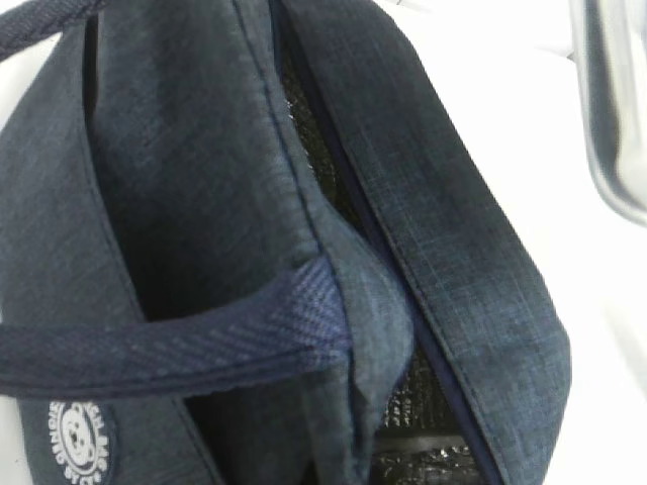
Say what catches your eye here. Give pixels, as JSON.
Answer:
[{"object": "handle strap", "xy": [173, 345]}]

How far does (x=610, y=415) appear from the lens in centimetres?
46.3

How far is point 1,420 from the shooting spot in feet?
0.731
